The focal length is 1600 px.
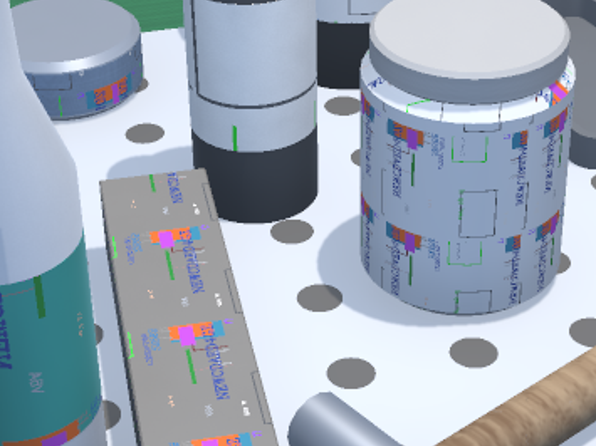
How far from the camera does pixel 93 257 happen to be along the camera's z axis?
734 mm

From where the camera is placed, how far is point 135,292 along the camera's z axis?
2.123ft

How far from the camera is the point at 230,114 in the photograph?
722mm

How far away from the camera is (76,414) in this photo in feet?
1.872

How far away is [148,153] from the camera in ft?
2.651

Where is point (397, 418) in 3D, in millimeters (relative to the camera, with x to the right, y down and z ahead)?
(39, 78, 640)

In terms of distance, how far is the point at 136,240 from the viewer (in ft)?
2.222

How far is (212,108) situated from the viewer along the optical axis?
725 millimetres

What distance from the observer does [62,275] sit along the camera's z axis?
1.764 ft

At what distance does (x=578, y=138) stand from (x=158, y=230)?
22.4 centimetres

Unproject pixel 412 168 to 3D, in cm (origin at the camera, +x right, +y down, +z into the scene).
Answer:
(4.6, -2.2, 65.3)
